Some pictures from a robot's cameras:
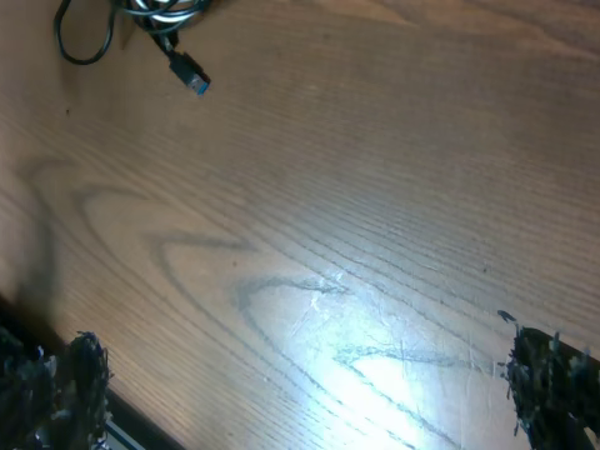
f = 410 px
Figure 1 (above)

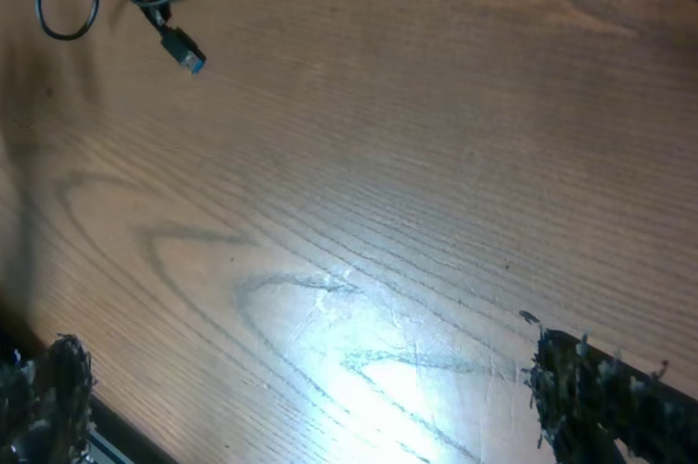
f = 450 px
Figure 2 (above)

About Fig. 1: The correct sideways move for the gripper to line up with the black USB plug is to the left.
